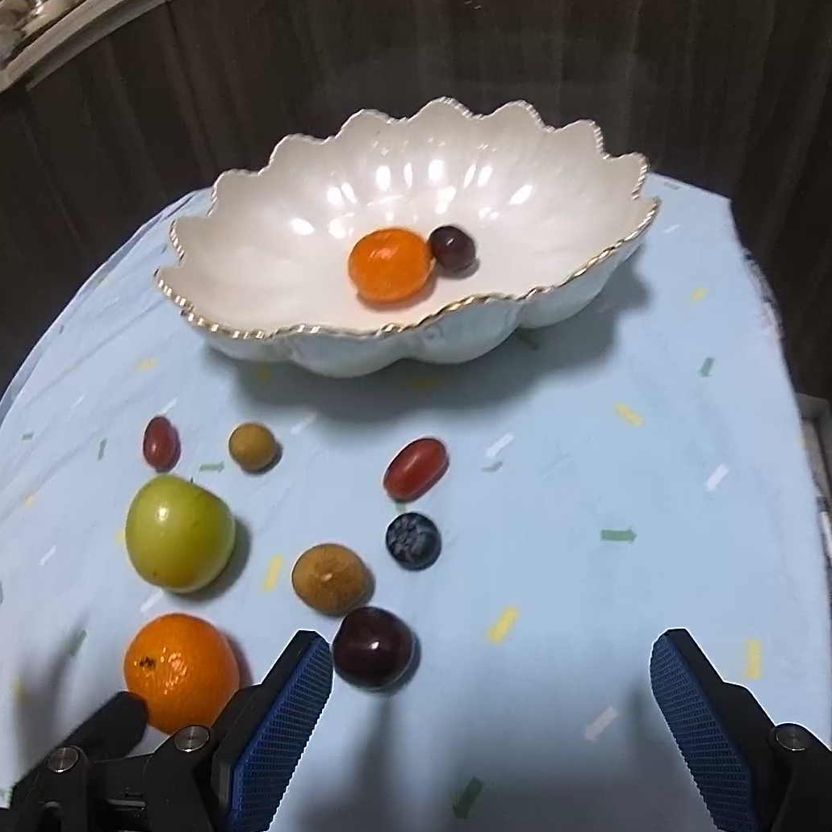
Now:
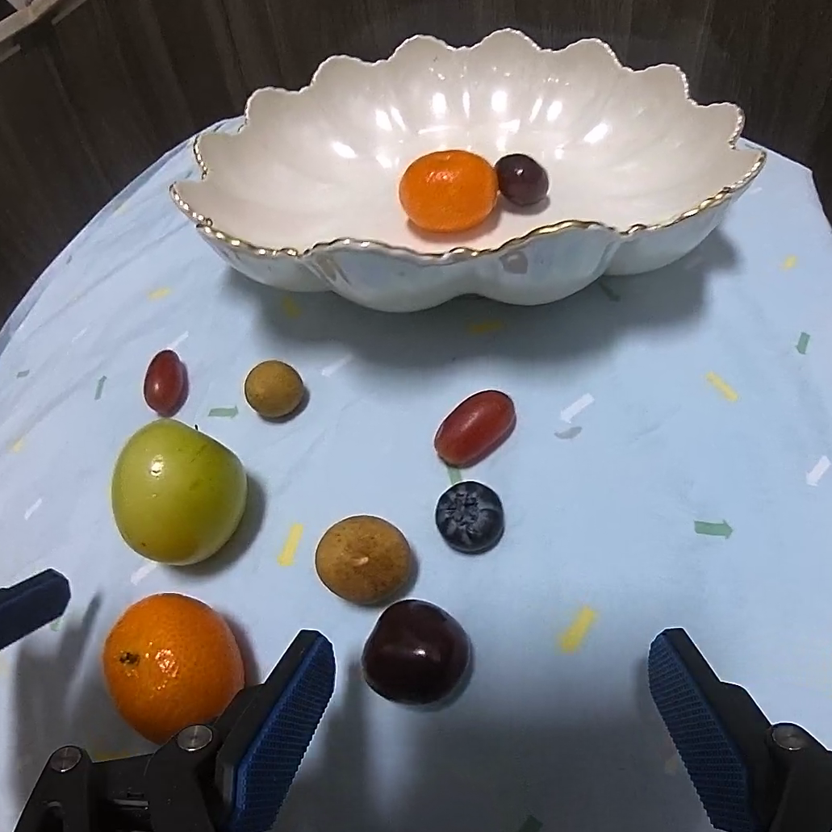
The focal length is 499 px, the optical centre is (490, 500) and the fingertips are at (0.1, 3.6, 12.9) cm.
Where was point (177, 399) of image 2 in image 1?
[171, 458]
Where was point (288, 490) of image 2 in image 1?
[268, 529]
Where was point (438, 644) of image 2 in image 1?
[388, 638]
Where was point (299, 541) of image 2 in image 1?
[279, 570]
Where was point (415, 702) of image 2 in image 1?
[372, 686]
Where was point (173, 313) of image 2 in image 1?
[161, 382]
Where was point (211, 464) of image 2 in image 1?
[206, 508]
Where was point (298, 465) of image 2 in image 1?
[276, 508]
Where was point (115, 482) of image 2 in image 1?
[128, 525]
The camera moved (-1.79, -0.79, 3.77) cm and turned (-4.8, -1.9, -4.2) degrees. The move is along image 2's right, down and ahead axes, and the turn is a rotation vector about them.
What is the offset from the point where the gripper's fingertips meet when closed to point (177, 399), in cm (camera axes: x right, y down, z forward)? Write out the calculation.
Same point in image 1: (171, 458)
Lens distortion: too large to triangulate
Depth ≈ 18.5 cm
Right of the camera ≈ -13.8 cm
Down from the camera ≈ -4.5 cm
Offset = (right, down, depth) − fingertips = (-13.8, -4.5, 18.5) − (0.1, 3.6, 12.9) = (-13.9, -8.1, 5.6) cm
Between the fingers? no
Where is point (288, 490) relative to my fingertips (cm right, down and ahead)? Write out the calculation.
Same point in image 1: (268, 529)
Lens distortion: too large to triangulate
Depth ≈ 16.9 cm
Right of the camera ≈ -7.3 cm
Down from the camera ≈ -0.4 cm
Offset = (right, down, depth) − fingertips = (-7.3, -0.4, 16.9) − (0.1, 3.6, 12.9) = (-7.4, -4.0, 4.0) cm
Between the fingers? no
